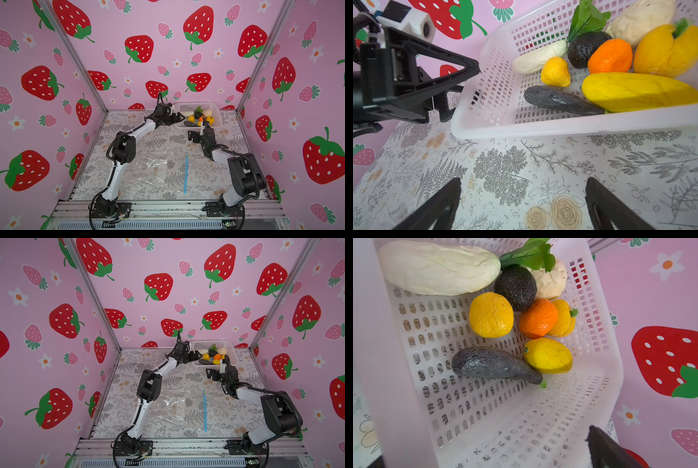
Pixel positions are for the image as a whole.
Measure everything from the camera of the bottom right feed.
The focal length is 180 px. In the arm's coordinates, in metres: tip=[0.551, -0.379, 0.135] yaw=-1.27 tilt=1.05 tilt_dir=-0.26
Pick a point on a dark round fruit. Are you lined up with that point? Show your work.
Dark round fruit: at (515, 288)
Going straight down, the gripper lands at: (423, 425)
Offset right in the picture ≈ 0.073 m
Offset up in the picture ≈ 0.151 m
Picture right, in the arm's axes = (cos(yaw), sin(yaw)) = (cos(-1.27), sin(-1.27)) = (0.296, -0.955)
Picture up, in the arm's axes = (-sin(yaw), cos(yaw)) = (0.955, 0.296)
Move = offset right × picture right + offset up × picture up = 0.073 × (0.296, -0.955) + 0.151 × (0.955, 0.296) = (0.166, -0.025) m
New position = tip + move = (0.551, -0.379) + (0.166, -0.025) = (0.717, -0.404) m
Distance to move = √(0.166² + (-0.025)²) = 0.168 m
Lined up (within 0.02 m)? 0.168 ≥ 0.02, so no
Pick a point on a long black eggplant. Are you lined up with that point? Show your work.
Long black eggplant: at (493, 363)
Going straight down, the gripper lands at: (423, 425)
Offset right in the picture ≈ 0.050 m
Offset up in the picture ≈ 0.056 m
Picture right, in the arm's axes = (cos(yaw), sin(yaw)) = (cos(-1.27), sin(-1.27)) = (0.296, -0.955)
Picture up, in the arm's axes = (-sin(yaw), cos(yaw)) = (0.955, 0.296)
Move = offset right × picture right + offset up × picture up = 0.050 × (0.296, -0.955) + 0.056 × (0.955, 0.296) = (0.068, -0.031) m
New position = tip + move = (0.551, -0.379) + (0.068, -0.031) = (0.619, -0.410) m
Distance to move = √(0.068² + (-0.031)²) = 0.075 m
Lined up (within 0.02 m)? 0.075 ≥ 0.02, so no
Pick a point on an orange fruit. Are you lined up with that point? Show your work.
Orange fruit: at (537, 318)
Going straight down, the gripper lands at: (423, 425)
Offset right in the picture ≈ 0.117 m
Offset up in the picture ≈ 0.125 m
Picture right, in the arm's axes = (cos(yaw), sin(yaw)) = (cos(-1.27), sin(-1.27)) = (0.296, -0.955)
Picture up, in the arm's axes = (-sin(yaw), cos(yaw)) = (0.955, 0.296)
Move = offset right × picture right + offset up × picture up = 0.117 × (0.296, -0.955) + 0.125 × (0.955, 0.296) = (0.154, -0.075) m
New position = tip + move = (0.551, -0.379) + (0.154, -0.075) = (0.705, -0.454) m
Distance to move = √(0.154² + (-0.075)²) = 0.171 m
Lined up (within 0.02 m)? 0.171 ≥ 0.02, so no
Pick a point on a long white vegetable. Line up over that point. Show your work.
Long white vegetable: at (438, 267)
Going straight down, the gripper lands at: (423, 425)
Offset right in the picture ≈ -0.025 m (measured parallel to the ground, though from here the point appears right of the landing spot)
Offset up in the picture ≈ 0.128 m
Picture right, in the arm's axes = (cos(yaw), sin(yaw)) = (cos(-1.27), sin(-1.27)) = (0.296, -0.955)
Picture up, in the arm's axes = (-sin(yaw), cos(yaw)) = (0.955, 0.296)
Move = offset right × picture right + offset up × picture up = -0.025 × (0.296, -0.955) + 0.128 × (0.955, 0.296) = (0.115, 0.062) m
New position = tip + move = (0.551, -0.379) + (0.115, 0.062) = (0.666, -0.317) m
Distance to move = √(0.115² + 0.062²) = 0.131 m
Lined up to begin with (within 0.02 m)? 0.131 ≥ 0.02, so no
